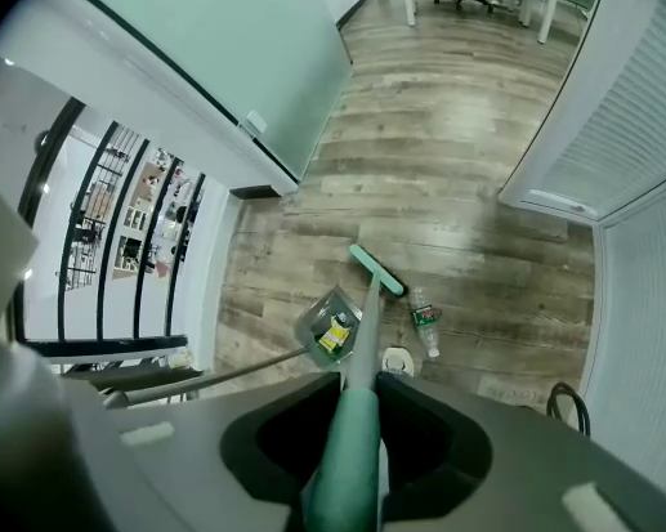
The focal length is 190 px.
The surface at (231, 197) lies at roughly 1.018 m from the camera.
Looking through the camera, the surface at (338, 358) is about 0.685 m away.
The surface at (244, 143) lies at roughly 0.624 m from the camera.
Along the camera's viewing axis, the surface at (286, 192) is 0.932 m out.
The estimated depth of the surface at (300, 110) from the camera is 0.771 m.
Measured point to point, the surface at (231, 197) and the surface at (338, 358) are 0.988 m apart.
